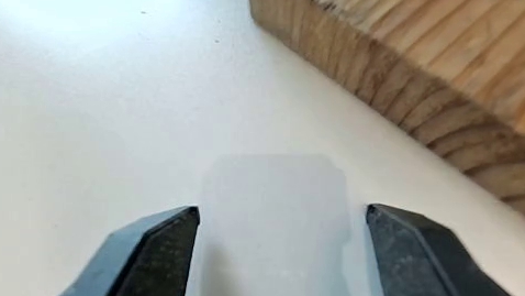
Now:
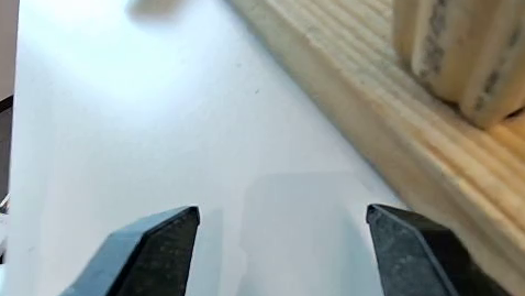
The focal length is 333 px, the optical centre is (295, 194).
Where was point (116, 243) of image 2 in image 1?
on the gripper
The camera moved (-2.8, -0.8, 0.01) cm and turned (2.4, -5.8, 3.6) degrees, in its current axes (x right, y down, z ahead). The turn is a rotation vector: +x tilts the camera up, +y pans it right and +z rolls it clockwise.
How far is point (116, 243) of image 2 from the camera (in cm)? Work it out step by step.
Match in image 1: it moves with the camera, so can't triangulate
Depth by eye ≈ 7.0 cm
